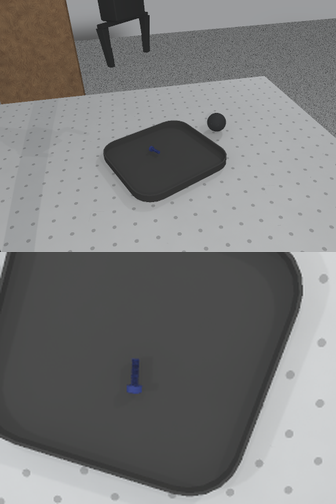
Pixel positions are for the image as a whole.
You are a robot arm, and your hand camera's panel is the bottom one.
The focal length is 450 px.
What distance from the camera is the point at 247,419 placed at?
34.5 centimetres

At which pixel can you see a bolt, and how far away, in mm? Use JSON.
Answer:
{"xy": [135, 380], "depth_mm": 329}

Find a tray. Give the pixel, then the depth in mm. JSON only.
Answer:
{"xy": [124, 303], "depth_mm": 330}

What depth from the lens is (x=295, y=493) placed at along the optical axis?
35.8 cm

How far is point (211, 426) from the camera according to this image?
0.344m

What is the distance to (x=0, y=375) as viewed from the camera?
331mm

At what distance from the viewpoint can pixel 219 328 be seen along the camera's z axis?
1.101 ft

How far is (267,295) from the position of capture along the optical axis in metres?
0.334

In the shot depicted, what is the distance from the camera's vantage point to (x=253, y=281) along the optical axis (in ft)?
1.091
